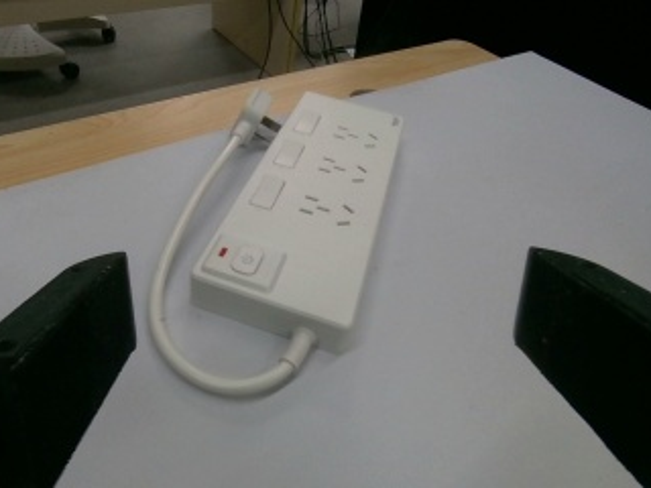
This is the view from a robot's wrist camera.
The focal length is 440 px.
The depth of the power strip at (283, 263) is 23.5 centimetres.
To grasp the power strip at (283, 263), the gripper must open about 8.4 centimetres.
